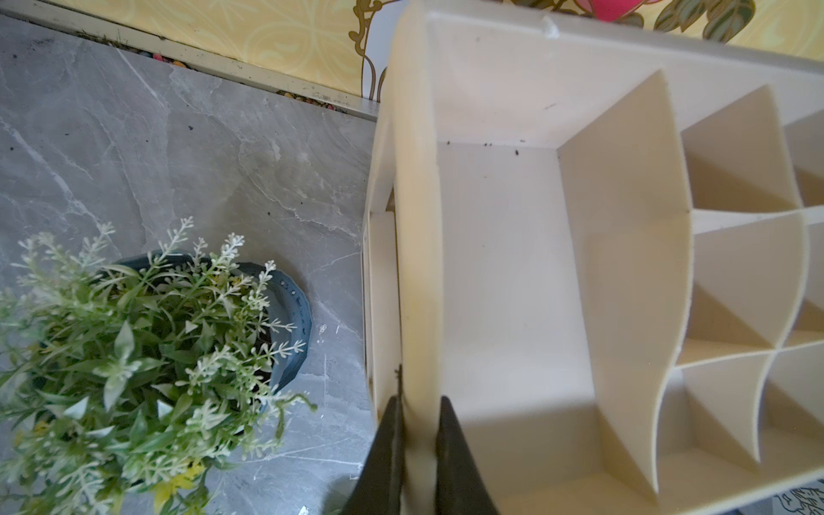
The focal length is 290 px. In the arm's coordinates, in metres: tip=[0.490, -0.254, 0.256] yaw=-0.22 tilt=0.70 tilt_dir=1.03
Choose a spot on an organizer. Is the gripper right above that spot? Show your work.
Organizer: pixel (685, 185)
Spot straight below the gripper: (414, 412)
Error right in the image: about 0.092 m
Error up in the image: about 0.072 m
Image right, in the arm's axes = (cos(yaw), sin(yaw)) = (cos(-0.22), sin(-0.22)) = (0.976, -0.218)
Image up, in the arm's axes = (-sin(yaw), cos(yaw)) = (0.218, 0.976)
Move = error right * image right + error up * image up = 0.092 * (0.976, -0.218) + 0.072 * (0.218, 0.976) = (0.105, 0.050) m
Target = tip + move = (0.490, -0.254) + (0.105, 0.050) = (0.595, -0.204) m
Length of the move = sqrt(0.105^2 + 0.050^2) = 0.116 m
Lined up (within 0.02 m)? 0.116 >= 0.02, so no
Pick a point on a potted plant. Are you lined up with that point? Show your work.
Potted plant: pixel (135, 390)
Spot straight below the gripper: (414, 412)
Error right in the image: about -0.121 m
Error up in the image: about -0.004 m
Image right, in the arm's axes = (cos(yaw), sin(yaw)) = (cos(-0.22), sin(-0.22)) = (0.976, -0.218)
Image up, in the arm's axes = (-sin(yaw), cos(yaw)) = (0.218, 0.976)
Move = error right * image right + error up * image up = -0.121 * (0.976, -0.218) + (-0.004) * (0.218, 0.976) = (-0.119, 0.022) m
Target = tip + move = (0.490, -0.254) + (-0.119, 0.022) = (0.371, -0.232) m
Length of the move = sqrt((-0.119)^2 + 0.022^2) = 0.121 m
Lined up (within 0.02 m)? 0.121 >= 0.02, so no
